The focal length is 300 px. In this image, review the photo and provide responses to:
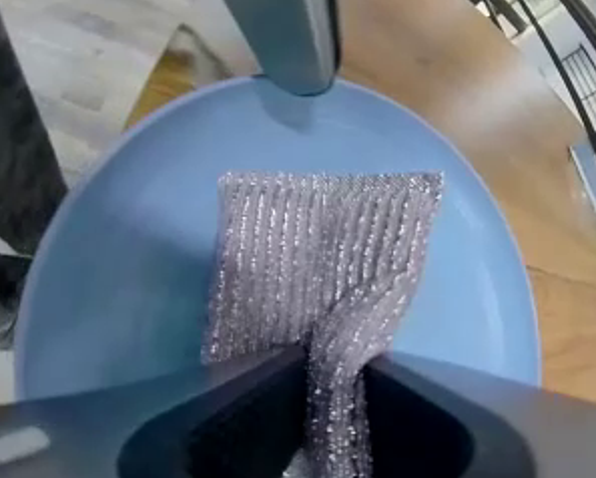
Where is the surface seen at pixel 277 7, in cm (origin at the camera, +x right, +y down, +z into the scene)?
(-0.7, -6.7, 7.3)

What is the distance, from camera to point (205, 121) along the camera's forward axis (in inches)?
4.18

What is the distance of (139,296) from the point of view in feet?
0.321

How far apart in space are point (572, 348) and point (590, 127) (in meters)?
0.990

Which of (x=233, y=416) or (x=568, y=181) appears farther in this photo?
(x=568, y=181)

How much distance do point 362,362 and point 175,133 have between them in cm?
10.3

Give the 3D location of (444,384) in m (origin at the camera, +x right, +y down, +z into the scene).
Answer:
(0.041, 0.043, 0.078)

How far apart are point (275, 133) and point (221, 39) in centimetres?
8.1

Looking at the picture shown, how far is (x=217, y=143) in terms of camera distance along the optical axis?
11.5cm

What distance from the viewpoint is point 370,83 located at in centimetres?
19.8

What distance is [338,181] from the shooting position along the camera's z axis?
12.2cm

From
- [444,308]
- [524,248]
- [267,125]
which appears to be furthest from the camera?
[524,248]

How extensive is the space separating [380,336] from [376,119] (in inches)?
4.21

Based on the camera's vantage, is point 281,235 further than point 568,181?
No

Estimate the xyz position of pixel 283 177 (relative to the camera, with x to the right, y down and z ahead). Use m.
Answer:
(-0.006, -0.026, 0.126)

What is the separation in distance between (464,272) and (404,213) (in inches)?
3.59

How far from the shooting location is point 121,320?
0.093 m

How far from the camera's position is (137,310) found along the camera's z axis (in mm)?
97

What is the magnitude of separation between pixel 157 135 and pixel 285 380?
0.092 metres

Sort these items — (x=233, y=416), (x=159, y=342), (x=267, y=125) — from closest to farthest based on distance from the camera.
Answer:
1. (x=233, y=416)
2. (x=159, y=342)
3. (x=267, y=125)

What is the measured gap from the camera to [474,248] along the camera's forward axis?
6.86 inches

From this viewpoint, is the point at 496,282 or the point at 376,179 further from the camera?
the point at 496,282

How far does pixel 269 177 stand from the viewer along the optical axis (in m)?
0.127
